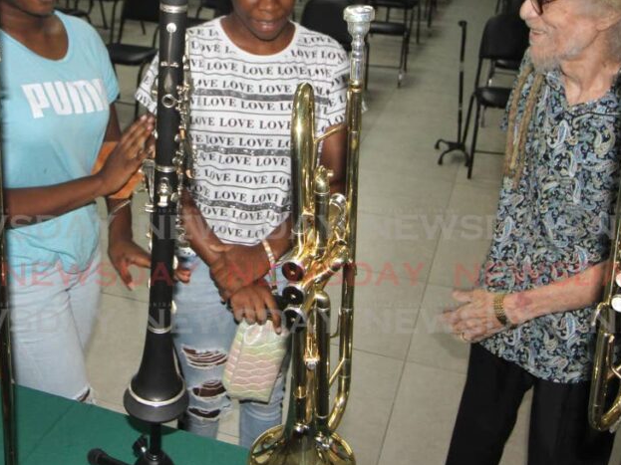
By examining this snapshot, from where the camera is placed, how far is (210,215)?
1874 mm

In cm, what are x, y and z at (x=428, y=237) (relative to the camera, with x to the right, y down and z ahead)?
(68, 3, 449)

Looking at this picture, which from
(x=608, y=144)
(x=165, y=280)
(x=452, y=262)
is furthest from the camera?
(x=452, y=262)

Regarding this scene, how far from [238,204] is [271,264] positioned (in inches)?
6.9

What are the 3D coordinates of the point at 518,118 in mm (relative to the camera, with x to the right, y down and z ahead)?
(486, -266, 1812)

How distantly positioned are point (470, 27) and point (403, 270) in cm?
681

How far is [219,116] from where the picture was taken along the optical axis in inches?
69.8

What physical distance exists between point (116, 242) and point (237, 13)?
25.2 inches

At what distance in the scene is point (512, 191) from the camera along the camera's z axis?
1849 mm

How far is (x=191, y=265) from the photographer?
1876 millimetres

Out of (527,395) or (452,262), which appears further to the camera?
(452,262)

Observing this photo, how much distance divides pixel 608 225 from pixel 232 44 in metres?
0.93

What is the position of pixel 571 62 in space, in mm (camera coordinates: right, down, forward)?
(544, -356, 1617)

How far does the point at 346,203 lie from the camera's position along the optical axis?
1.18m

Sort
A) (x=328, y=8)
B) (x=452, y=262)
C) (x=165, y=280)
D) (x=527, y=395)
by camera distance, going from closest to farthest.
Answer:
(x=165, y=280)
(x=527, y=395)
(x=452, y=262)
(x=328, y=8)

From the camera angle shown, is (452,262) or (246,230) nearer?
(246,230)

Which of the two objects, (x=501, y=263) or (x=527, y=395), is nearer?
(x=501, y=263)

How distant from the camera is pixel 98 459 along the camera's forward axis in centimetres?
159

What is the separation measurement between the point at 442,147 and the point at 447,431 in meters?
3.21

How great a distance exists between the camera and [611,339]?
4.45ft

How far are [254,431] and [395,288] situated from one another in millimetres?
1911

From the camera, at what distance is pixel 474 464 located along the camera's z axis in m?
2.06

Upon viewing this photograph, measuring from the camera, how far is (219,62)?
5.80ft
